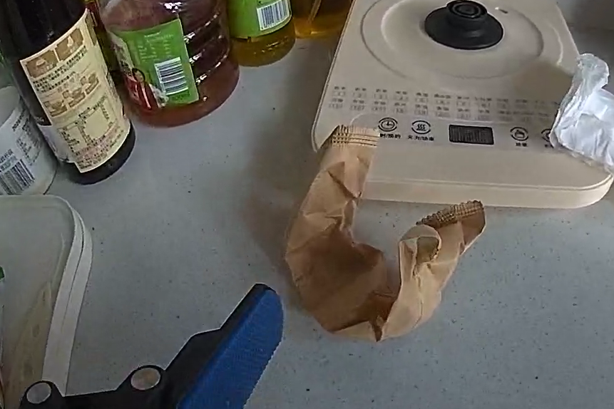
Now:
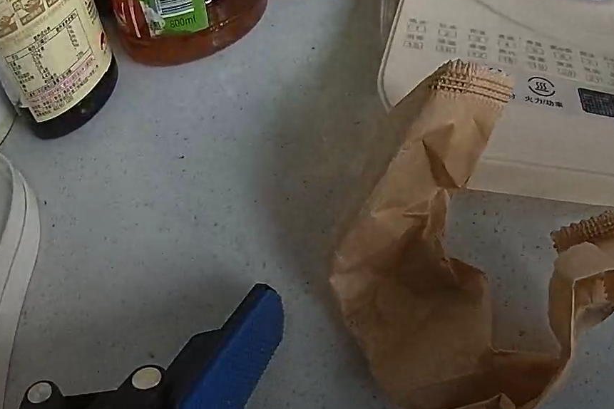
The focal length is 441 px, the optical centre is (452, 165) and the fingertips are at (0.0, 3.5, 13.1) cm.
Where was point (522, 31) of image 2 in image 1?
[414, 86]
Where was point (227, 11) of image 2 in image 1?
[211, 84]
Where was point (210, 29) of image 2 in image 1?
[200, 100]
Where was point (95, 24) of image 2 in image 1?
[117, 101]
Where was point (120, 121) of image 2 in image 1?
[140, 168]
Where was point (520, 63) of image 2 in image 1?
[409, 111]
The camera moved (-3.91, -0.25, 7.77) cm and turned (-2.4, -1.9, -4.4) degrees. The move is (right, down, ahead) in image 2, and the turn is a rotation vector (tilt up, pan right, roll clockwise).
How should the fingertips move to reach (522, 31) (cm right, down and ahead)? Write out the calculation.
Match in image 1: (414, 86)
Lens distortion: small
With the camera's turn undone = (414, 86) rotated by (2.4, 1.9, 4.4) degrees = (435, 65)
Disparity in x = 435 − 522 = -87 px
Pixels from centre = 435 − 452 = -17 px
Depth = (focal length × move right − pixels from centre × move ahead) / disparity = (441 × (-3.91) − (-17) × 7.77) / (-87) = (-1724.31 − (-132.09)) / (-87) = -1592.22 / (-87) = 18.3 cm
Right of the camera ≈ 3.0 cm
Down from the camera ≈ -5.8 cm
From the fingertips = (right, down, depth) − fingertips = (3.0, -5.8, 18.3) − (0.0, 3.5, 13.1) = (3.0, -9.3, 5.2) cm
Would closing now pinch that exact spot? no
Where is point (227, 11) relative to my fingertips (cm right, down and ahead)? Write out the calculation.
Match in image 1: (211, 84)
Lens distortion: too large to triangulate
Depth ≈ 17.3 cm
Right of the camera ≈ -10.3 cm
Down from the camera ≈ -7.1 cm
From the fingertips = (right, down, depth) − fingertips = (-10.3, -7.1, 17.3) − (0.0, 3.5, 13.1) = (-10.3, -10.6, 4.2) cm
Would closing now pinch that exact spot? no
